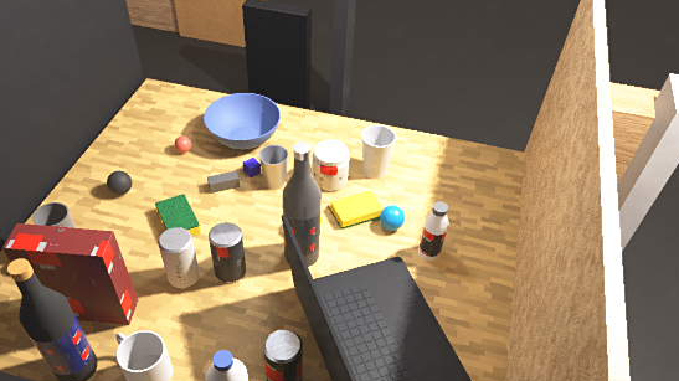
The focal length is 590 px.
range to the bottle located at (52, 327) = 909 mm.
the block located at (224, 181) z-depth = 1385 mm.
farther from lens, point (154, 360) or point (227, 119) = Point (227, 119).
the box located at (78, 269) distance to camera = 1010 mm.
